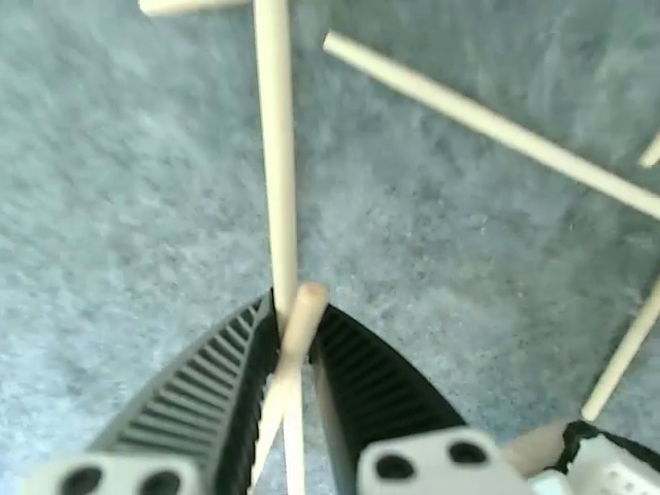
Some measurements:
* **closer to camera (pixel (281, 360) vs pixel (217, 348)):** Pixel (217, 348)
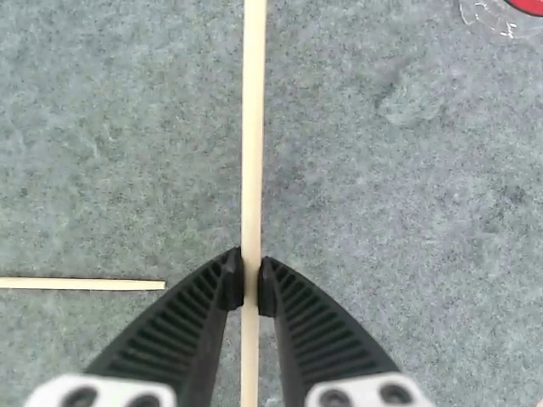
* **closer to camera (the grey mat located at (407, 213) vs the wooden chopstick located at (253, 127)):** The wooden chopstick
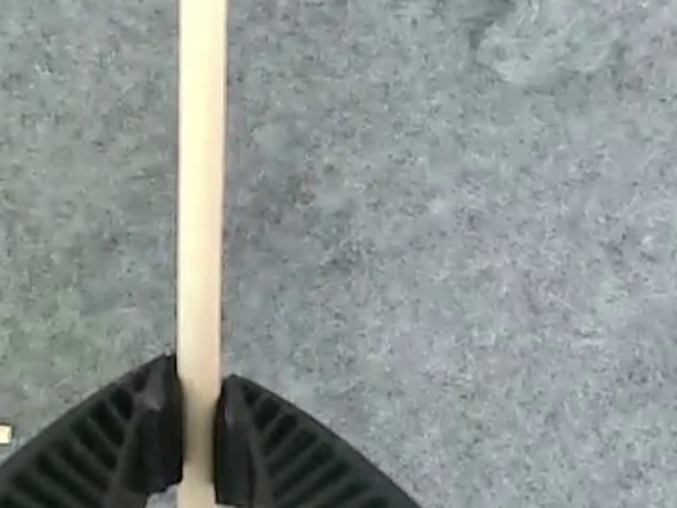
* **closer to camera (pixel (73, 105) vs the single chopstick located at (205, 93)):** The single chopstick located at (205, 93)
